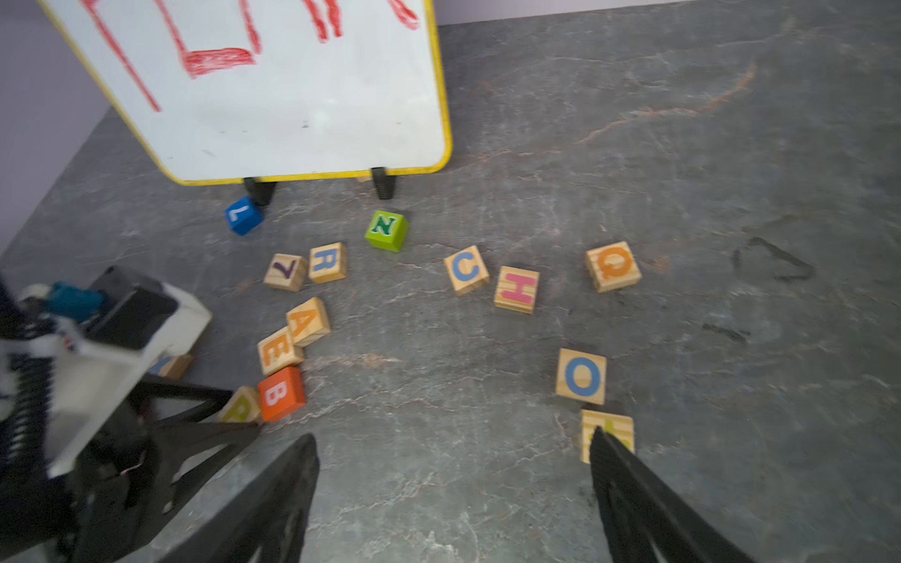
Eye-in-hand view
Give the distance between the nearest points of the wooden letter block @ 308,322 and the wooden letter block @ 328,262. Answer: About 1.8 centimeters
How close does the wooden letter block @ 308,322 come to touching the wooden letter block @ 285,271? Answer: About 2.3 centimeters
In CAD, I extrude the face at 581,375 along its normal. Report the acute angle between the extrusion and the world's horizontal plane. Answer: About 89°
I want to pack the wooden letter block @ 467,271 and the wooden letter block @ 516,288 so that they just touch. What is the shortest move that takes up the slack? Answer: About 0.9 centimeters
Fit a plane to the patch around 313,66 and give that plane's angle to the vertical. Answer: About 23°
